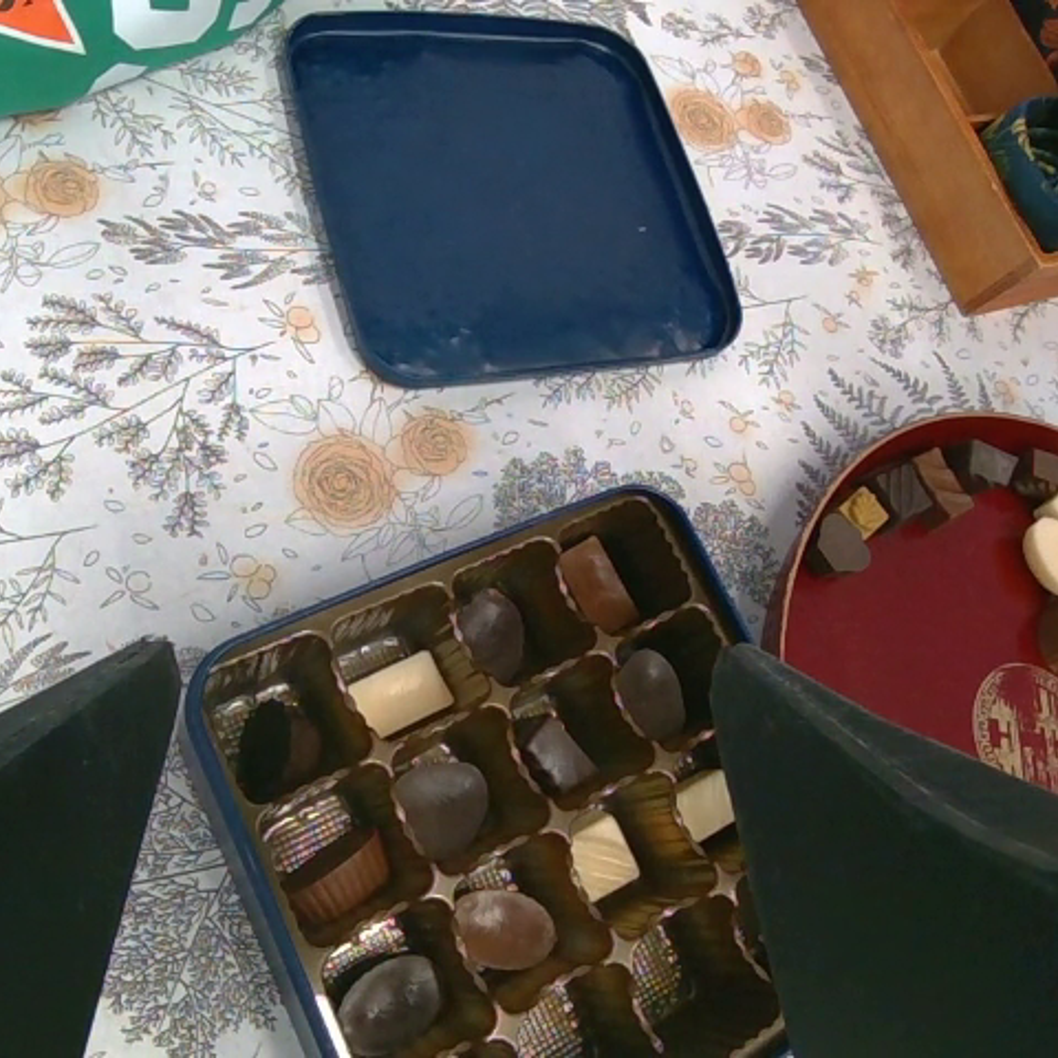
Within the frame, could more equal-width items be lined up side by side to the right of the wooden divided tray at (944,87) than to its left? no
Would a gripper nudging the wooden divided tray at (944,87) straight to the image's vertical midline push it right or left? left
